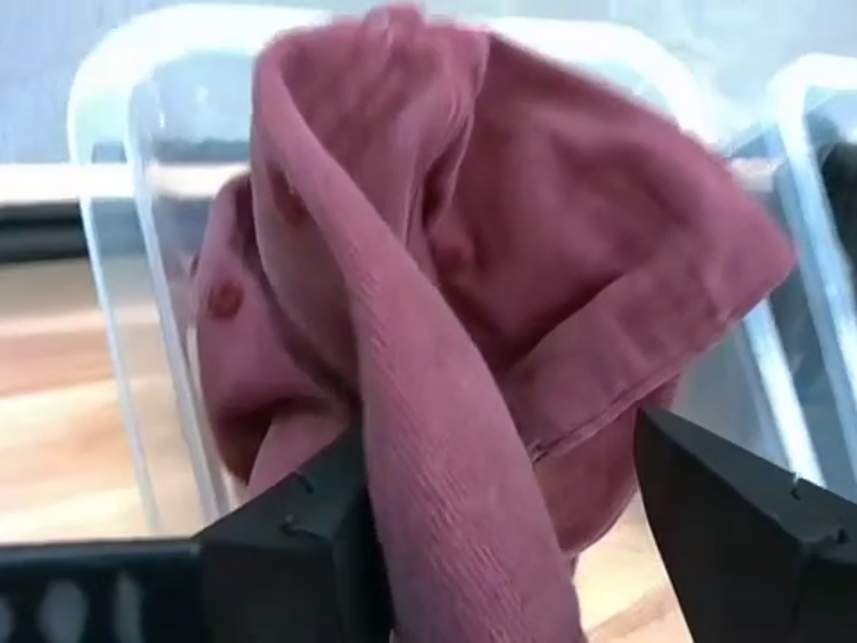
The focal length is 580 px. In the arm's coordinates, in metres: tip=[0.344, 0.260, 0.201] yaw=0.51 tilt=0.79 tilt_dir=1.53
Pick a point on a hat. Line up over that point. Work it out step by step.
Hat: pixel (413, 483)
Going straight down, the gripper lands at: (533, 427)
Gap right in the image ~ -0.034 m
Gap up in the image ~ -0.012 m
Image right, in the arm's axes = (cos(yaw), sin(yaw)) = (cos(0.51), sin(0.51)) = (0.873, 0.488)
Image up, in the arm's axes = (-sin(yaw), cos(yaw)) = (-0.488, 0.873)
Move = gap right * image right + gap up * image up = -0.034 * (0.873, 0.488) + (-0.012) * (-0.488, 0.873) = (-0.024, -0.027) m
New position = tip + move = (0.344, 0.260) + (-0.024, -0.027) = (0.320, 0.233) m
Length of the move = sqrt((-0.024)**2 + (-0.027)**2) = 0.036 m
Lined up before moving (within 0.02 m)? 0.036 >= 0.02, so no
